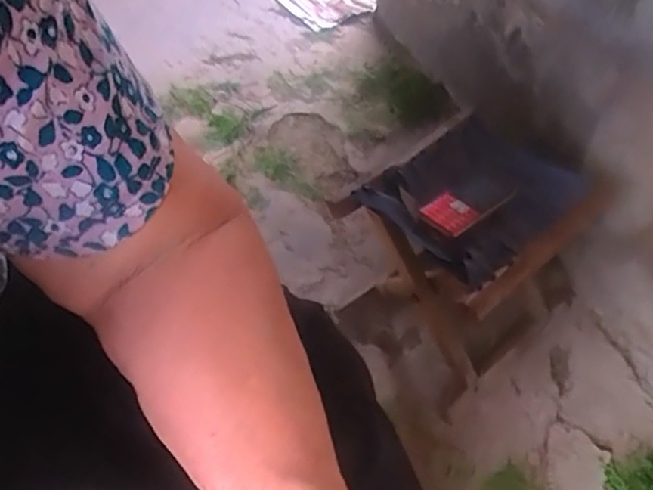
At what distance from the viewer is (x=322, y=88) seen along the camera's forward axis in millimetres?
1269

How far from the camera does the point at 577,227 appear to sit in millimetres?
643

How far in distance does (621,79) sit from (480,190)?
0.350m

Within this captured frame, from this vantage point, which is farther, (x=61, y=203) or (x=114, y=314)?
(x=114, y=314)

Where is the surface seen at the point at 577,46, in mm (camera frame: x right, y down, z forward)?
(393, -310, 909)

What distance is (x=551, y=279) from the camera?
888 millimetres

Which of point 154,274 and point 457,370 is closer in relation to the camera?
point 154,274

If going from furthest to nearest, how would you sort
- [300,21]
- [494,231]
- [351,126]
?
[300,21] → [351,126] → [494,231]

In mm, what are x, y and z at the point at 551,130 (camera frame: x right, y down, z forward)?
(366, -186, 949)

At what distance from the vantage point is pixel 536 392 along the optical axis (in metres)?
0.790

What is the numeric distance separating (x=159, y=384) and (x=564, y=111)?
84.9 cm

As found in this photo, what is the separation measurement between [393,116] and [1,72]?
100.1 cm

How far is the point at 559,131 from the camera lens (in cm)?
93.5

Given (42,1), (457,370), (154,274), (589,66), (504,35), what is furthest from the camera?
(504,35)

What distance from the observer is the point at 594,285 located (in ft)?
2.850

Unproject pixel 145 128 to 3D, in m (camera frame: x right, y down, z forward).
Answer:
(-0.077, -0.050, 0.260)

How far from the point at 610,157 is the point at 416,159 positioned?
13.18 inches

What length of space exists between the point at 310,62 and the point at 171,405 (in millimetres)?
1170

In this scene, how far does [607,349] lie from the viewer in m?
0.820

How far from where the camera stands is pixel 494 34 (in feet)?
3.411

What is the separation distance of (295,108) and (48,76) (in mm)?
1008

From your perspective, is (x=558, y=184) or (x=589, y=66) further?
(x=589, y=66)

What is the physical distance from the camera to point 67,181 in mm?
245
